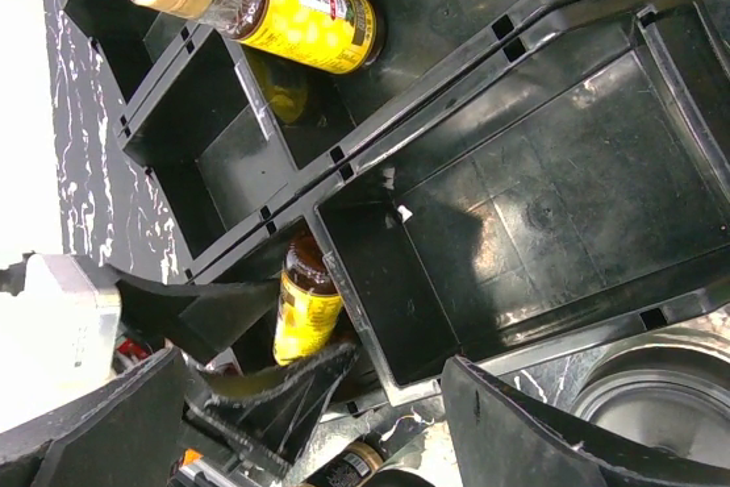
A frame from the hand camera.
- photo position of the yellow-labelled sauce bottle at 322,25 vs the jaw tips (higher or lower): higher
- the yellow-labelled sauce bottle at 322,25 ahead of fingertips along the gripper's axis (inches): 7.7
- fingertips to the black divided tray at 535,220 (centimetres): 18.3
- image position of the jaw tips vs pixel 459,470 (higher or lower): higher
